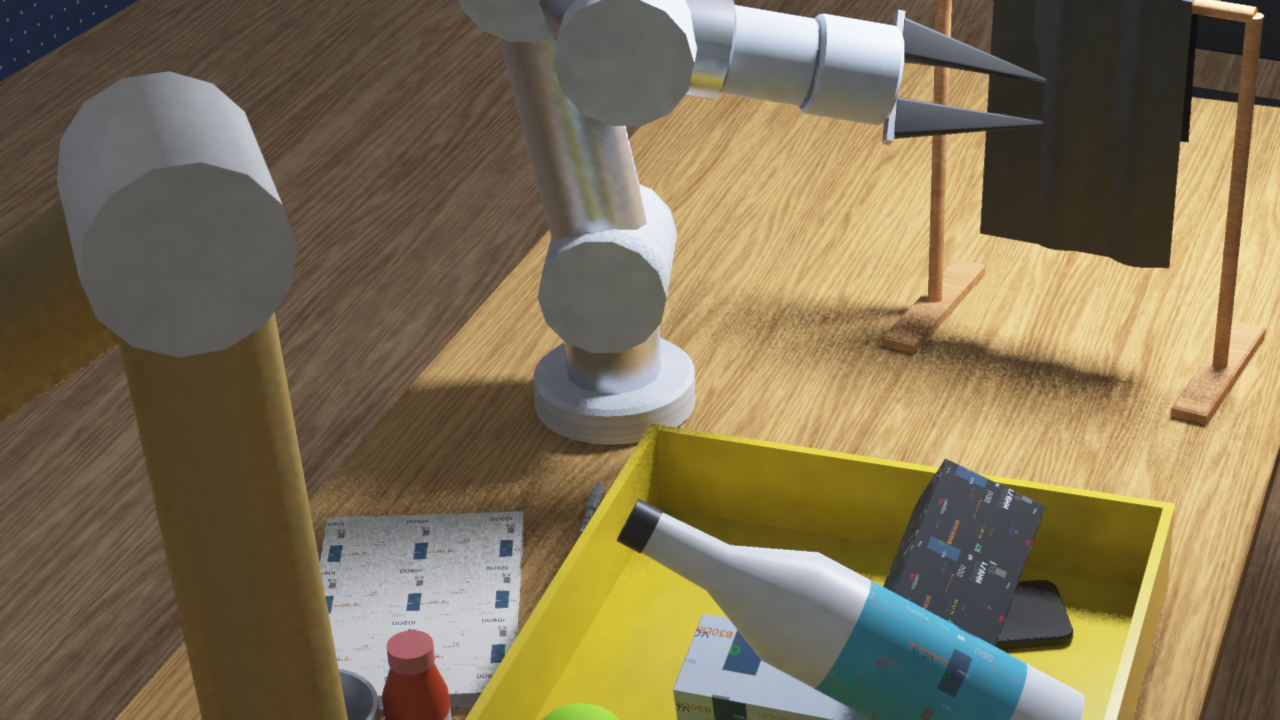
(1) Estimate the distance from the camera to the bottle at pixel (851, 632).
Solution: Depth: 1.47 m.
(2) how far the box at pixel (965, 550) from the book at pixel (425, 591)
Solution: Roughly 0.42 m.
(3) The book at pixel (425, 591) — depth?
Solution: It's roughly 1.80 m from the lens.
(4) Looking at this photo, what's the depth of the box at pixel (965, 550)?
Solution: That's 1.60 m.
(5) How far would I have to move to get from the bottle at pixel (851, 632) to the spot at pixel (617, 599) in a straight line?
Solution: Estimated: 0.35 m.
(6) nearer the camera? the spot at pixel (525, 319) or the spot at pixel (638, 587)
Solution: The spot at pixel (638, 587), by the look of it.
